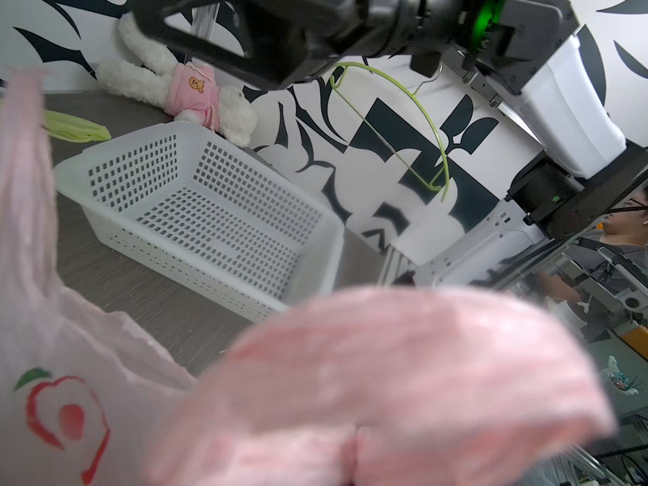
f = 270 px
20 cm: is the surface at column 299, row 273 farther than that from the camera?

Yes.

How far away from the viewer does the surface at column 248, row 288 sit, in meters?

Approximately 0.349 m.

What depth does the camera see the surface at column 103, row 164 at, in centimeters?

Looks like 37.6 cm.

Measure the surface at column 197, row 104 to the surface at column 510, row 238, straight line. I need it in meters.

The distance is about 0.695 m.

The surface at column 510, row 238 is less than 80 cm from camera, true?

Yes.

